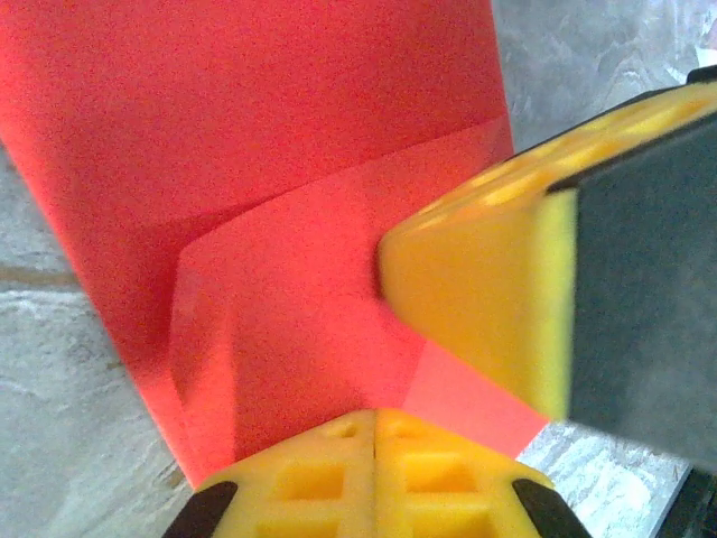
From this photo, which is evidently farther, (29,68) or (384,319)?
(384,319)

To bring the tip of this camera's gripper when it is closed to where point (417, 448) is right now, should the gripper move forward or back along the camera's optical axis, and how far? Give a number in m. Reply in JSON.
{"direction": "back", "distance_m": 0.021}

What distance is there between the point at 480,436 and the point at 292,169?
0.283ft

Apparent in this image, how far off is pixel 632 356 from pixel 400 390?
0.05 meters

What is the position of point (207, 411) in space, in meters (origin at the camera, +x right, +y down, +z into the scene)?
(-0.025, 0.023, 0.071)

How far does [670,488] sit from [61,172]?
0.973ft

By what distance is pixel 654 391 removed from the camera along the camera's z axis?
61mm

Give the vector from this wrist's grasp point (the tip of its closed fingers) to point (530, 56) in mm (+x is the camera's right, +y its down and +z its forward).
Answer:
(42, -90, 19)

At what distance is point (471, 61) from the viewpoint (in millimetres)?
98

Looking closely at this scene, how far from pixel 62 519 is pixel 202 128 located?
0.196 ft

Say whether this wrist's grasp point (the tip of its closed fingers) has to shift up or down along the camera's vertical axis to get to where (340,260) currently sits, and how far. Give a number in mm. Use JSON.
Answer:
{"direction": "up", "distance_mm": 37}

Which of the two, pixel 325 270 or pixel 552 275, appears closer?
pixel 552 275

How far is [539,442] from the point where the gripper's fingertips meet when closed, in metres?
0.07

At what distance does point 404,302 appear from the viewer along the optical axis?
8.3 cm

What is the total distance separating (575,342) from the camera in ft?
0.20

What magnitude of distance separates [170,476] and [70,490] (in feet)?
0.04

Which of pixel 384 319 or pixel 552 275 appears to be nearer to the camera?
pixel 552 275

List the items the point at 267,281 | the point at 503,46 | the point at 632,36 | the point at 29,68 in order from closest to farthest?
the point at 29,68 < the point at 267,281 < the point at 503,46 < the point at 632,36

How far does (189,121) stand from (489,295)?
52 millimetres

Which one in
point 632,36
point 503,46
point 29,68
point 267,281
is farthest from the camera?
point 632,36

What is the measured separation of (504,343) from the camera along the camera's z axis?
6.7 centimetres

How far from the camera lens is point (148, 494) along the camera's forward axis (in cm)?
6.9

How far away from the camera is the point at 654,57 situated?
0.507 feet

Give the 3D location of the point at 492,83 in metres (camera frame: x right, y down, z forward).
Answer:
(0.030, -0.044, 0.103)

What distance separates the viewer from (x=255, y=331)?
0.244 feet

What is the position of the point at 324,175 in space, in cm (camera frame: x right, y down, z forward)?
(-0.7, -1.7, 7.9)

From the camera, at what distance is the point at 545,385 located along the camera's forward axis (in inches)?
2.54
